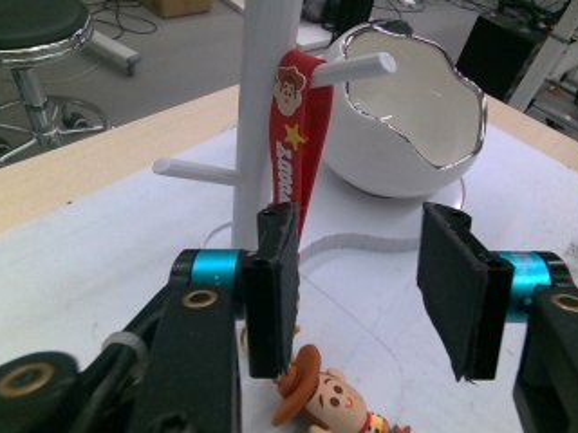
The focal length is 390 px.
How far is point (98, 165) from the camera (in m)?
0.310
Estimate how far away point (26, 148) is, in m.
1.036
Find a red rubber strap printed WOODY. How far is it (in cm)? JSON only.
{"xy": [300, 105], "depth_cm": 14.4}
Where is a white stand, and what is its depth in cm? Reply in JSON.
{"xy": [271, 22], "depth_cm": 13.8}
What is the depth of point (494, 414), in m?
0.221
